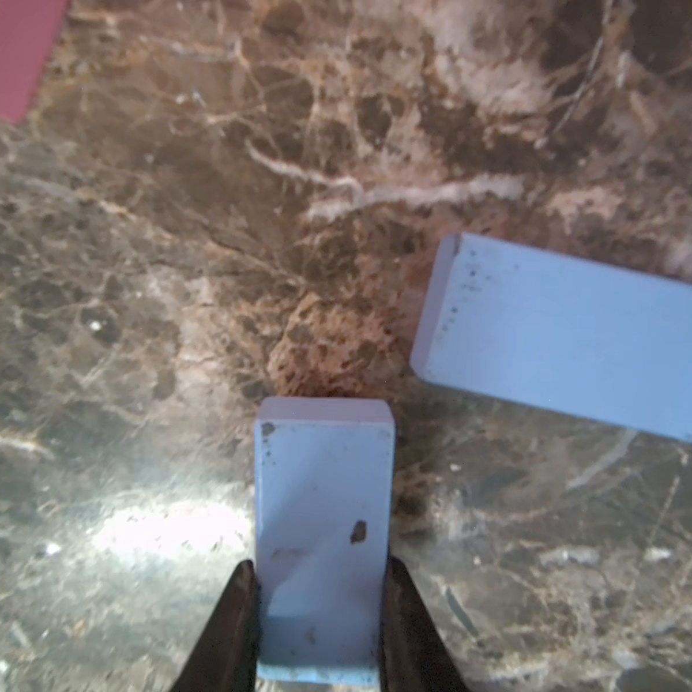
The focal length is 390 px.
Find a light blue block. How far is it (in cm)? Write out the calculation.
Pixel: (324, 443)
Edge pixels: (256, 537), (387, 543)
Size in the image = √((387 - 256)² + (543 - 537)²) = 131 px
Physical size ≈ 2.7 cm
Distance from the camera = focal length × physical size / size in the image = 390 × 2.7 / 131 = 8.0 cm
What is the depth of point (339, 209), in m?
0.087
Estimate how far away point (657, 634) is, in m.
0.104
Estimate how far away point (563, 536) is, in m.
0.100
